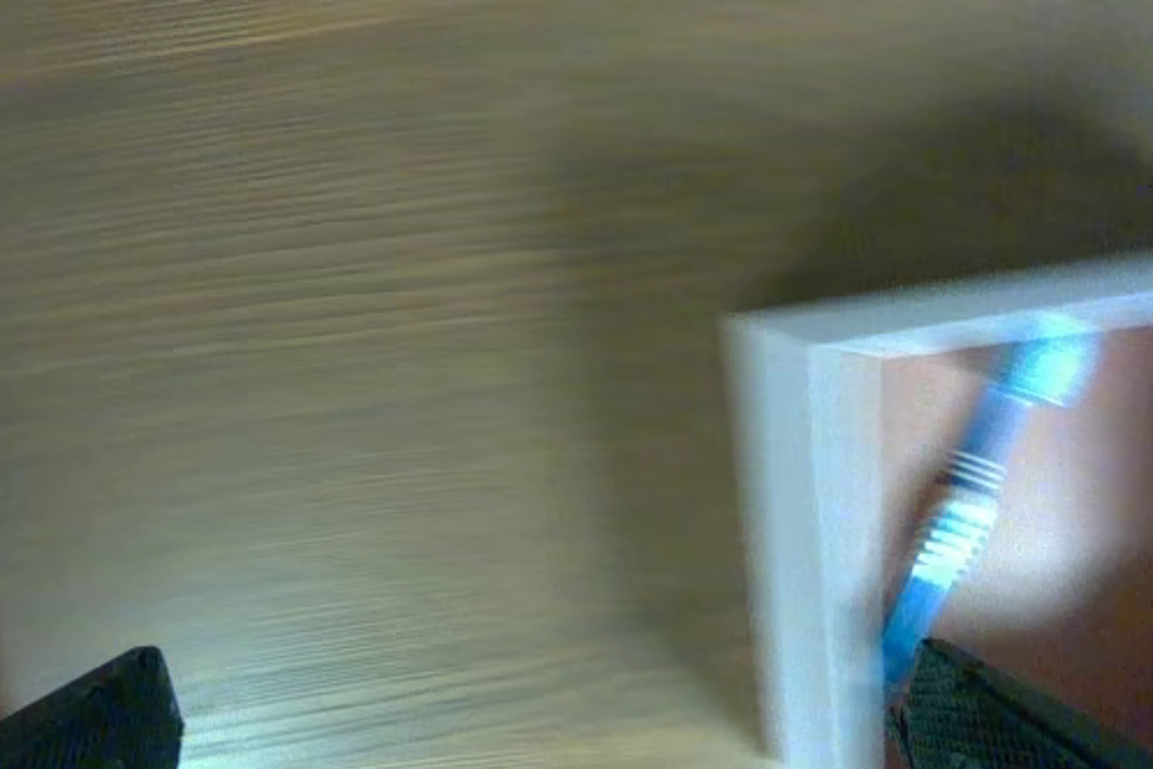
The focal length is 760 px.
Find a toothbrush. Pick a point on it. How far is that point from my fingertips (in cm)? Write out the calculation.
Where the fingertips would meet: at (537, 684), depth: about 9.5 cm
Toothbrush: at (1040, 374), depth: about 27.4 cm
Forward = object depth - fingertip depth = 27.4 - 9.5 = 17.9 cm
Right of the fingertips: about 18.3 cm
Down from the fingertips: about -5.0 cm
Distance = sqrt(forward^2 + right^2 + down^2) = sqrt(17.9^2 + 18.3^2 + (-5.0)^2) = 26.1 cm
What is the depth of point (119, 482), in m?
0.285
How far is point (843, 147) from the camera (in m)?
0.259
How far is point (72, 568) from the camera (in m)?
0.292
